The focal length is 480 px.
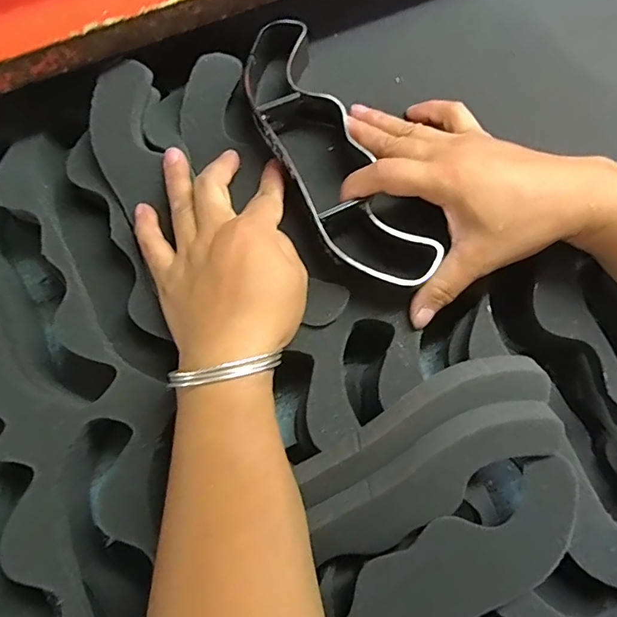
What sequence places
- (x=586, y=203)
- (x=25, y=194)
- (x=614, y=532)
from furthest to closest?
1. (x=25, y=194)
2. (x=614, y=532)
3. (x=586, y=203)

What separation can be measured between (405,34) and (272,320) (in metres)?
0.26

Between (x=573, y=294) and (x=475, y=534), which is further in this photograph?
(x=573, y=294)

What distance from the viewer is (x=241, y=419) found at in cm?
24.7

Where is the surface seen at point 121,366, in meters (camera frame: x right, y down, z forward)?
(-0.121, 0.037, 0.315)

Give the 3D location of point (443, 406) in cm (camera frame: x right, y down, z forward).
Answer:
(7.4, 5.3, 25.8)

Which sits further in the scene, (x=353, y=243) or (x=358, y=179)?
(x=353, y=243)

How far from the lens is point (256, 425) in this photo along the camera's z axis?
9.93 inches

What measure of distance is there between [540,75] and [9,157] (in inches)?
15.62

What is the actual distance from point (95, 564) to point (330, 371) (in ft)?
0.64

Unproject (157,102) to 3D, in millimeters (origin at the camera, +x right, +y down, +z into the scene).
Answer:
(-110, -151, 348)

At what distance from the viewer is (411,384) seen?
0.30 m

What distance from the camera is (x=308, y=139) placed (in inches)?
13.67

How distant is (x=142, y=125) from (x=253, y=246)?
141 mm

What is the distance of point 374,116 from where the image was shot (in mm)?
332

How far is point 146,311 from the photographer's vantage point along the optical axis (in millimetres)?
325

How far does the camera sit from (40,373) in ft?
1.12

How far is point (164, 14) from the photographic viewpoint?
0.30m

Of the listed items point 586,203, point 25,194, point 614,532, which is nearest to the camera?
point 586,203

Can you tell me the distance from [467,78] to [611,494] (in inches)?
12.42

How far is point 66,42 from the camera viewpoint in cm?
29.2

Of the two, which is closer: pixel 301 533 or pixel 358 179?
pixel 301 533

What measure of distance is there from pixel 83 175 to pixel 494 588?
14.83 inches
